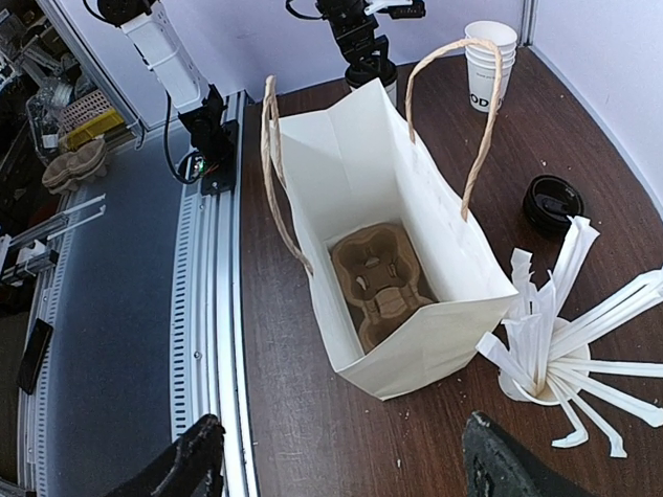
If you measured from the camera, how much farther would pixel <524, 43> be than pixel <322, 18>? Roughly is fine. Answer: Around 25 centimeters deeper.
So how far away from us is pixel <516, 213> in this picture? Roughly is fine. Answer: Maybe 48 centimeters.
What distance is pixel <337, 465> from the camera at? Roughly is fine. Answer: Looks like 38 centimeters.
depth of pixel <79, 57>
Roughly is fine. Answer: Somewhere near 57 centimeters.
What's the z-distance of pixel <314, 78> from the camera? Roughly is fine. Answer: 78 centimeters or so.
